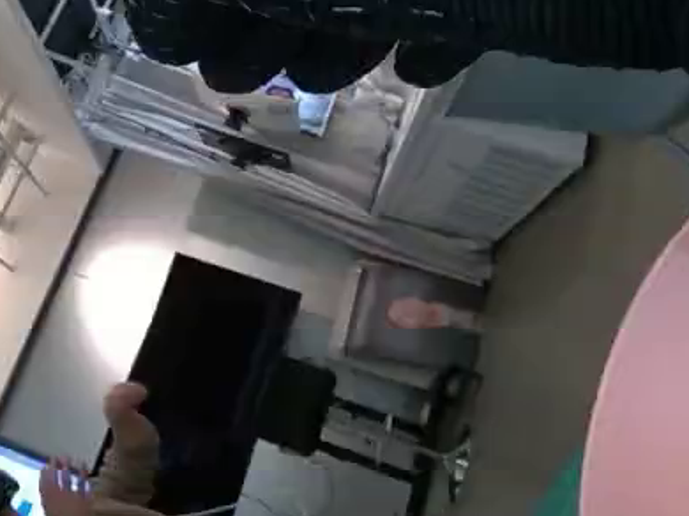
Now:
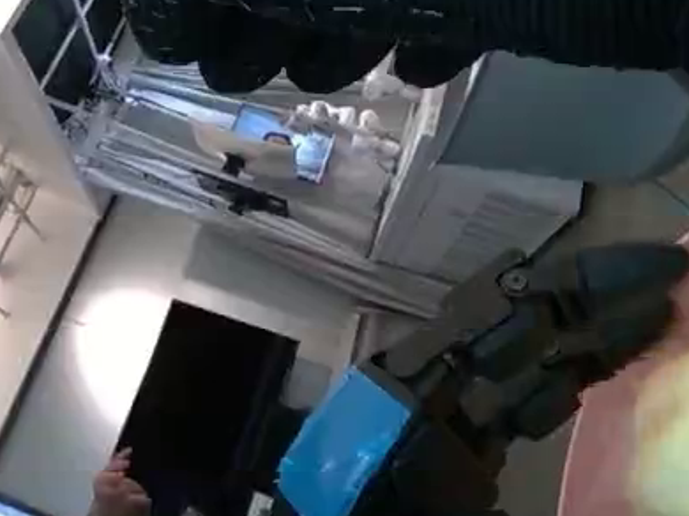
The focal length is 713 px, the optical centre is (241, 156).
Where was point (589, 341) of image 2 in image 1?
moved
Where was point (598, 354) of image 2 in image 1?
moved
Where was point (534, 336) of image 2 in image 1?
moved
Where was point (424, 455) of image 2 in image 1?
moved
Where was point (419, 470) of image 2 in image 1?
moved
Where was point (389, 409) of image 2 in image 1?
moved
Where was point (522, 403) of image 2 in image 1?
moved
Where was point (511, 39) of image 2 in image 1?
on the gripper
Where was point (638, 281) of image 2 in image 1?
moved
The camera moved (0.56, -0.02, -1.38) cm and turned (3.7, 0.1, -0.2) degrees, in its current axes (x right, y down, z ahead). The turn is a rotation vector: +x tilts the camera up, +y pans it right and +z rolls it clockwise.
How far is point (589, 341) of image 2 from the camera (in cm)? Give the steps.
Same point in image 1: it moved, so can't triangulate
Depth ≈ 19.1 cm
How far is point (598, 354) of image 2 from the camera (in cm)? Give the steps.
Same point in image 1: it moved, so can't triangulate
Depth ≈ 19.0 cm
